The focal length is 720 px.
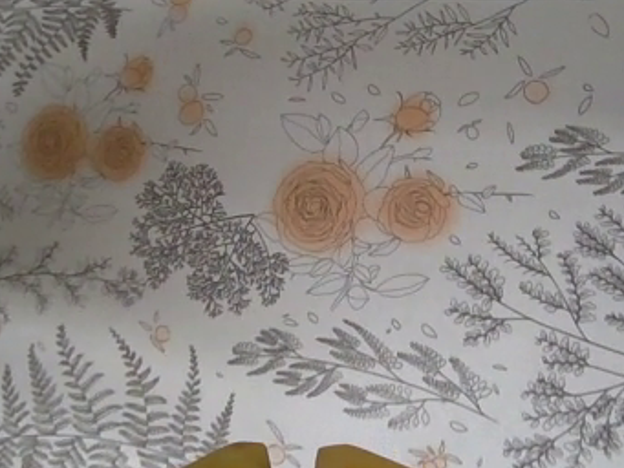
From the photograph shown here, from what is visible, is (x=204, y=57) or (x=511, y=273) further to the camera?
(x=204, y=57)

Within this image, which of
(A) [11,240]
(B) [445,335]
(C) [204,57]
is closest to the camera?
(B) [445,335]

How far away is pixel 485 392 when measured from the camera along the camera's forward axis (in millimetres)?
272

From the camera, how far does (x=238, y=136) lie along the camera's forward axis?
0.321 metres

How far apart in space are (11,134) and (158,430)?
0.567 feet

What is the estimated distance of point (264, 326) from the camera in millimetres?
305

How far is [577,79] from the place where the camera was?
0.274m

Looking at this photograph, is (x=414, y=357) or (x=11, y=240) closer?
(x=414, y=357)

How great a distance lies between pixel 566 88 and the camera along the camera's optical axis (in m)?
0.275

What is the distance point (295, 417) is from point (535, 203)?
128 millimetres

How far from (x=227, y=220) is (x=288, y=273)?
38 mm

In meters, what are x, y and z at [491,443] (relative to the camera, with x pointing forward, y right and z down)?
(0.269, 0.066, 0.077)

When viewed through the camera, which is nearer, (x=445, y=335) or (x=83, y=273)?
(x=445, y=335)

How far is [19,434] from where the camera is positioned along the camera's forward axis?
34.0 centimetres

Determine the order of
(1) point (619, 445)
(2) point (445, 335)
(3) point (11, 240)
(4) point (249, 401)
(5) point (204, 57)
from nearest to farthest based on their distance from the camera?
(1) point (619, 445) → (2) point (445, 335) → (4) point (249, 401) → (5) point (204, 57) → (3) point (11, 240)

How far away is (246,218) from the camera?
1.030 feet

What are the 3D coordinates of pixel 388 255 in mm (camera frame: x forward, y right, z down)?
(290, 31, 8)

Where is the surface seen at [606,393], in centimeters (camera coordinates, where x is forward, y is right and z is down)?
(25.8, 10.4, 5.6)

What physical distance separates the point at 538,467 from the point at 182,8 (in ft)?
0.830

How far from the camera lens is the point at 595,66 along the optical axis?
273 millimetres

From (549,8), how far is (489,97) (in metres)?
0.042

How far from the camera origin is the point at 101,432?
32.5 cm

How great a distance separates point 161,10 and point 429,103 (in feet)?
0.470
